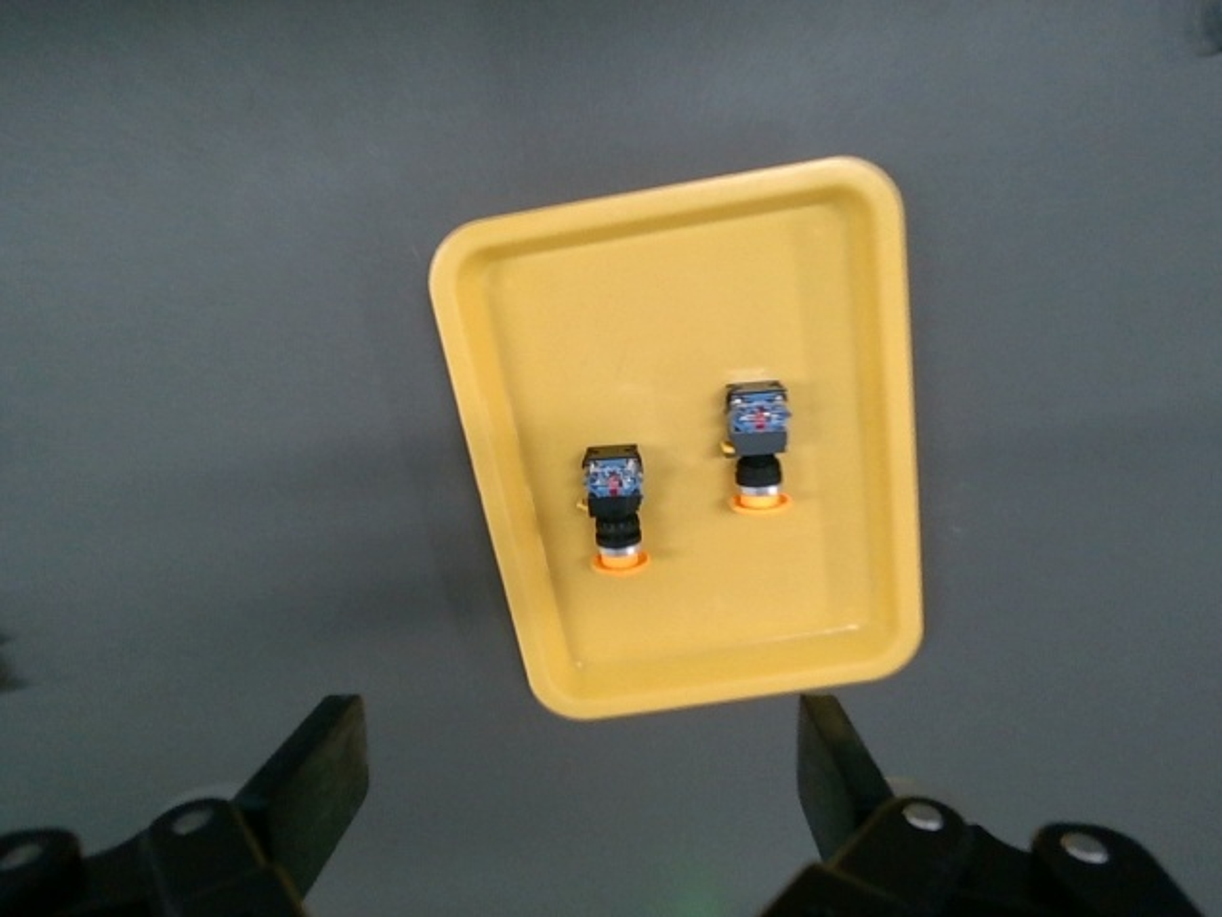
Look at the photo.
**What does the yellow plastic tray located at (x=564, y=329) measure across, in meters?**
0.269

